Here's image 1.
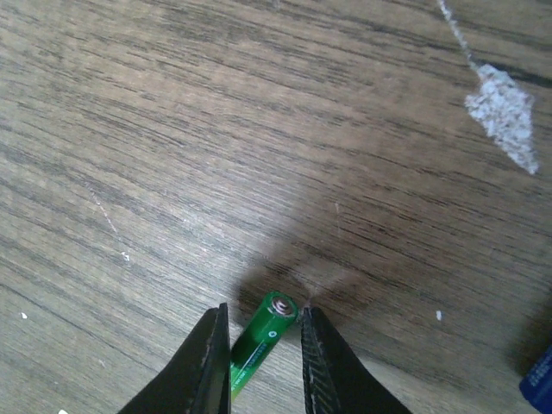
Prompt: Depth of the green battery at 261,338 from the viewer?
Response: The green battery at 261,338 sits about 9.4 centimeters away.

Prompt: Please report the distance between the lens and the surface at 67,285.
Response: The camera is 12.5 centimeters from the surface at 67,285.

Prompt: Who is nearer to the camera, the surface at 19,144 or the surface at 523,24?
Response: The surface at 523,24 is closer.

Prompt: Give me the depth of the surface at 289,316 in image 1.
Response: Around 9.3 centimeters.

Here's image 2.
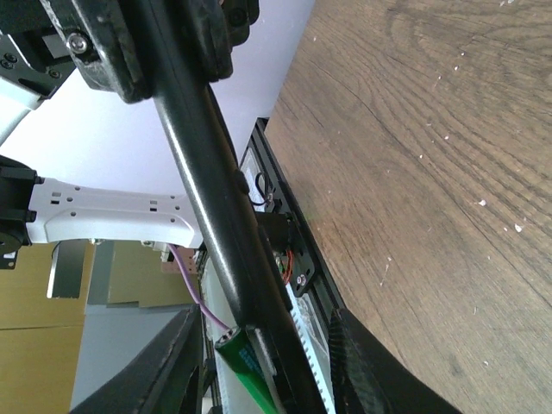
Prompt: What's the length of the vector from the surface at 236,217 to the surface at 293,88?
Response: 55.0 centimeters or so.

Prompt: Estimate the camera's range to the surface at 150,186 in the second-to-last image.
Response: Depth: 10.1 centimeters.

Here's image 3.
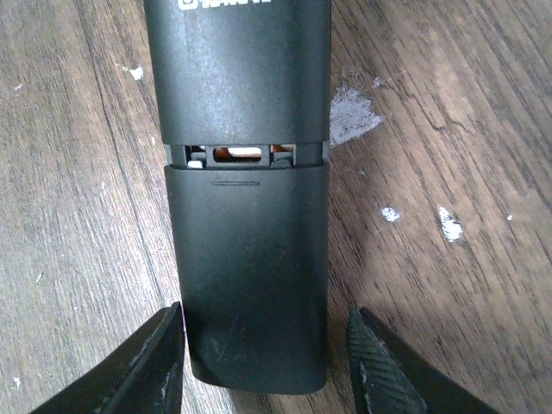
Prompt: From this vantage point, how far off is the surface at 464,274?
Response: It's 9.3 centimeters away.

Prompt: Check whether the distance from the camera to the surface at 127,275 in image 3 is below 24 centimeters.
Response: Yes.

